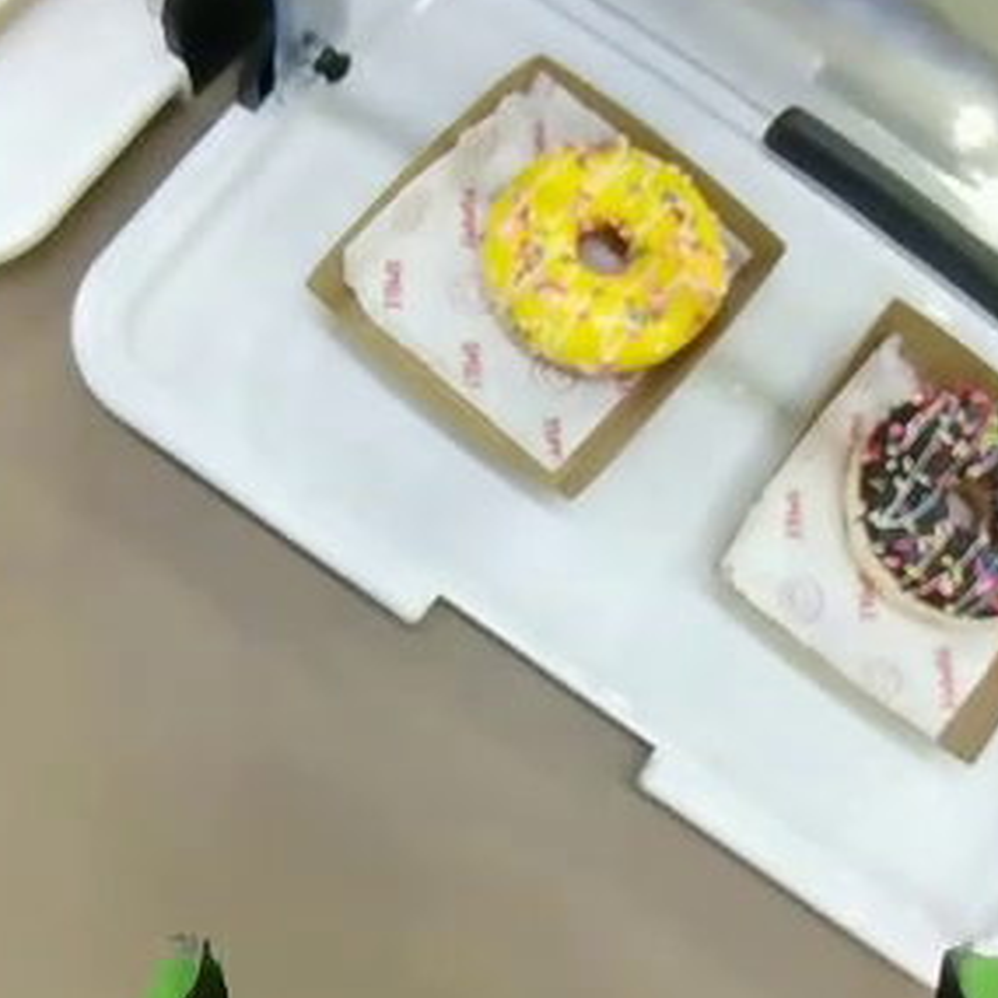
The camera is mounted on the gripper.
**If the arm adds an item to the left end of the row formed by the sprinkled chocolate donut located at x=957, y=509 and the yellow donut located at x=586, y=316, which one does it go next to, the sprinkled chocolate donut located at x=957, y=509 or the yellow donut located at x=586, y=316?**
the yellow donut

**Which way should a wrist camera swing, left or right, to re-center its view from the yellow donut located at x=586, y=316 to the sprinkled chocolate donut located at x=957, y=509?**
right

